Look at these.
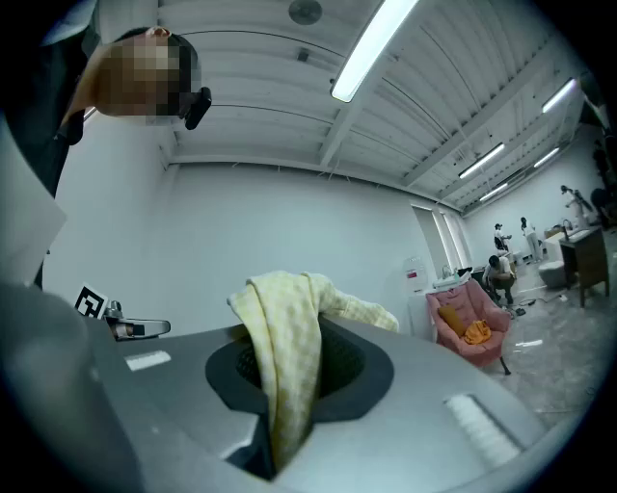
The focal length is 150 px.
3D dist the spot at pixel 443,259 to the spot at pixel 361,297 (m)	2.77
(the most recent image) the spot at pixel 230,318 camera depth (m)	1.07
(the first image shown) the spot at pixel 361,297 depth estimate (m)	1.51
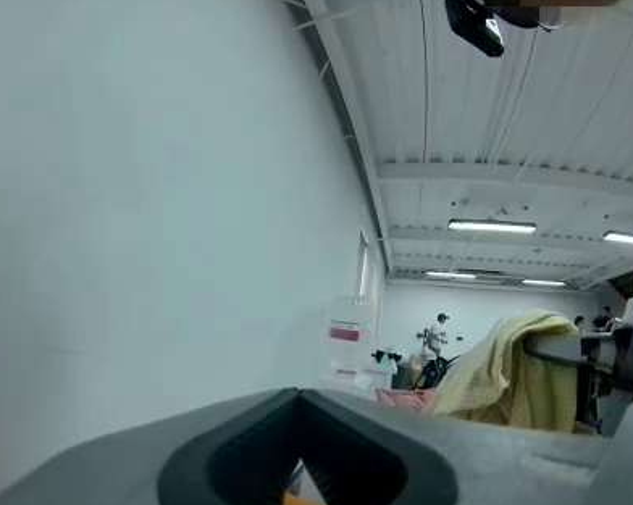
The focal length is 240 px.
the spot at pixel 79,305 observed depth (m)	0.31
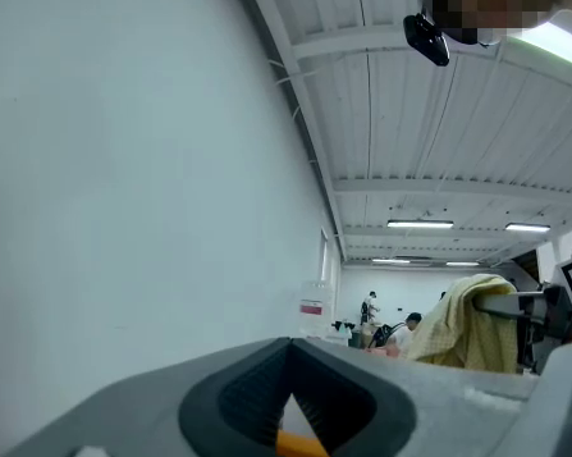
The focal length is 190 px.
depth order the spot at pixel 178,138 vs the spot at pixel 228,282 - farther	spot at pixel 228,282
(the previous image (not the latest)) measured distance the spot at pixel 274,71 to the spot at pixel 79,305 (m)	1.10
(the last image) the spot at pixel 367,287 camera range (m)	4.65
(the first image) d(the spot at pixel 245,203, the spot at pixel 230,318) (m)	1.15
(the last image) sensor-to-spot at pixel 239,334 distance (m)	0.83
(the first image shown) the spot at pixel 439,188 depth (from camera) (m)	2.77
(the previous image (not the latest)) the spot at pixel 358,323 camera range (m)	1.27
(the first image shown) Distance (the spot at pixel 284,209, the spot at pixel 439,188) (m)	3.84
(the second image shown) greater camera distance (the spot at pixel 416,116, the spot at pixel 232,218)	spot at pixel 416,116
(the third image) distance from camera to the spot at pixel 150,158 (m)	0.47
